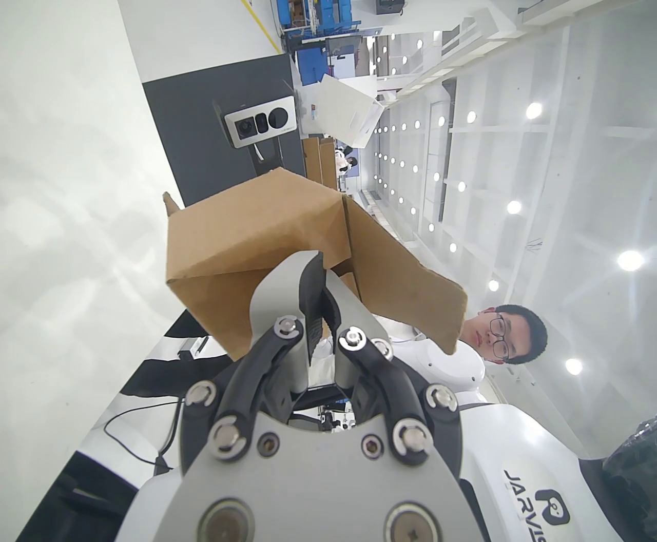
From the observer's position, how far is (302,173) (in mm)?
1042

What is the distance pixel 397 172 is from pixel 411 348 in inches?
313.83

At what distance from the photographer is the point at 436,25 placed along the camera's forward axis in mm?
4745

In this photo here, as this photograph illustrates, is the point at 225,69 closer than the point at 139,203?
No

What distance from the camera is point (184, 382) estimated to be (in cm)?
94.8

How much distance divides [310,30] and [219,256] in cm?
692.0

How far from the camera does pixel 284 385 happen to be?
0.088 meters

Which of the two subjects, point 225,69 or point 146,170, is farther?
point 225,69

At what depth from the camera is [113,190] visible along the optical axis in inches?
14.70

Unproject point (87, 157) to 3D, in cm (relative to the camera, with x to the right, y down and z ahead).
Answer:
(-33.9, -16.9, 33.1)

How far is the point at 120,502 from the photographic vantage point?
2.012 ft

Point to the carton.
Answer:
[245,230]

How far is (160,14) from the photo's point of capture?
4.591 feet

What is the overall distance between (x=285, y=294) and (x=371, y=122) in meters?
1.259

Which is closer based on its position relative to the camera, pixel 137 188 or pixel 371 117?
pixel 137 188

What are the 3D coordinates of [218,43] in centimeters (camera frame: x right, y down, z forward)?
(-97.8, -220.3, 219.1)

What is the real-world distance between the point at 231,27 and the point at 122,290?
3511mm

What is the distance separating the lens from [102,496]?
0.604m
